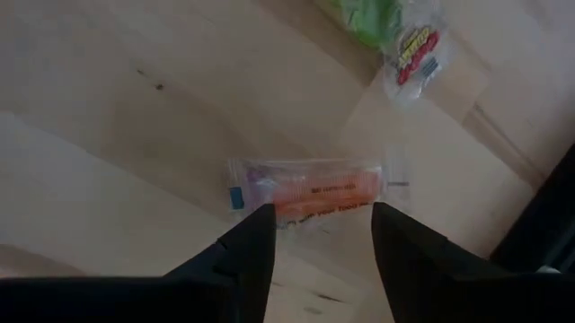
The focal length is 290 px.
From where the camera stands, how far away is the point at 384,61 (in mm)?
121

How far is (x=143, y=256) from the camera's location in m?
0.120

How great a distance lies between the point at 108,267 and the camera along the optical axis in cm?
11.8

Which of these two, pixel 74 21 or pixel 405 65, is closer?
pixel 74 21

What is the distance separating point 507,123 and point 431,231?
0.102 m

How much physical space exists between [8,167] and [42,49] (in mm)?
43

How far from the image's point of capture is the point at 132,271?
4.73 inches

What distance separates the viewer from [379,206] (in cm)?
9.8

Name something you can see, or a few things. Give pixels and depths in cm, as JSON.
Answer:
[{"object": "pink candy", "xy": [309, 194], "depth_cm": 12.7}]

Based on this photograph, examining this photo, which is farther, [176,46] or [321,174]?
[321,174]

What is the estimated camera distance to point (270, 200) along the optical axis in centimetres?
12.4

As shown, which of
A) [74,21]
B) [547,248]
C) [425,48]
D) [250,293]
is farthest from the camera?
[547,248]

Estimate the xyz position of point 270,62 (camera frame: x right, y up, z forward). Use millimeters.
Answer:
(-7, 39, 113)

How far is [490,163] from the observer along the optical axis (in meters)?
0.145

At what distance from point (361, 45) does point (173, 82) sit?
0.247 ft

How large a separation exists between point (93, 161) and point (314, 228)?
0.093 m

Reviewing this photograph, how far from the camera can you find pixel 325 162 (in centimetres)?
12.7

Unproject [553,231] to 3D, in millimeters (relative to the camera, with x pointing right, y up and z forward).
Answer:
(133, -34, 145)
